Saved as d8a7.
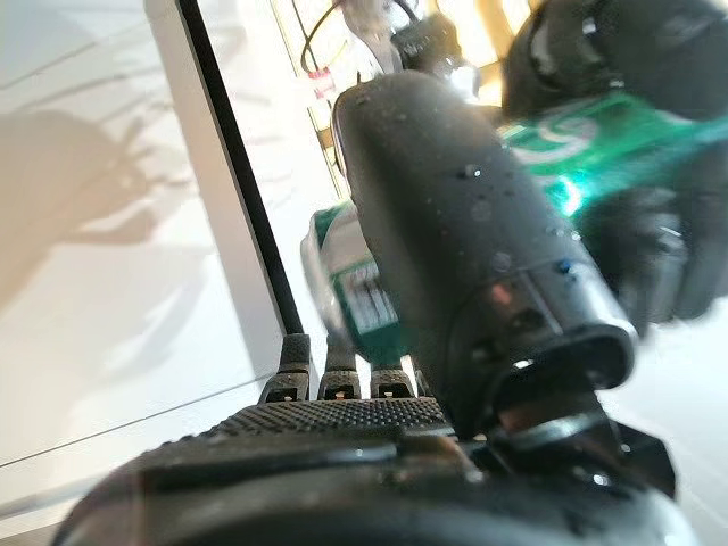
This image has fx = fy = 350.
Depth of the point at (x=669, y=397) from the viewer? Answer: Estimated at 315 mm.
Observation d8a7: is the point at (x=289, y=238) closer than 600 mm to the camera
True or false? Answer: true
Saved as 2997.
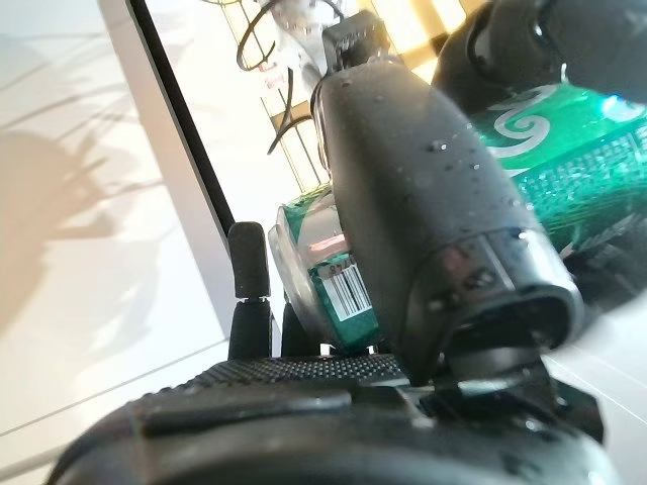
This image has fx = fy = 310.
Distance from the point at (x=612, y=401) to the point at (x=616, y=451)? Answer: About 52 mm apart.
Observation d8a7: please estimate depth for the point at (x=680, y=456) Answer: Looks like 311 mm.
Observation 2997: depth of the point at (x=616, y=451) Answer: I'd say 306 mm.
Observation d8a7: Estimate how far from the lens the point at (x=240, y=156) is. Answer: It's roughly 372 mm from the lens.
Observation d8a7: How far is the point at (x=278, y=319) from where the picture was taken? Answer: I'd say 350 mm.
